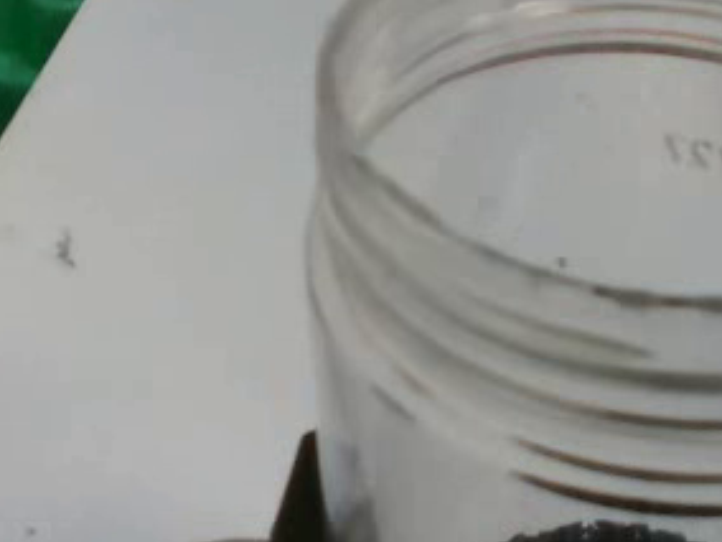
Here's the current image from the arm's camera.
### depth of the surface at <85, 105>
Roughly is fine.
From the viewpoint of this photo, the surface at <85, 105> is 54 cm away.

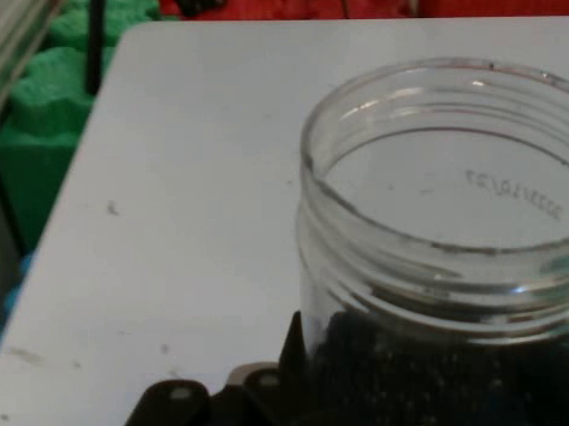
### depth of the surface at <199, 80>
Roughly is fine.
From the viewpoint of this photo, the surface at <199, 80> is 62 cm away.

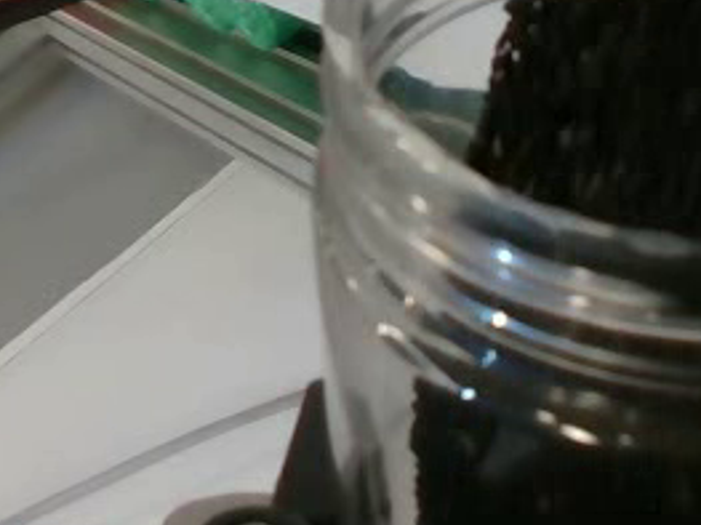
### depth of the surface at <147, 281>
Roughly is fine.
From the viewpoint of this photo, the surface at <147, 281> is 95 cm away.

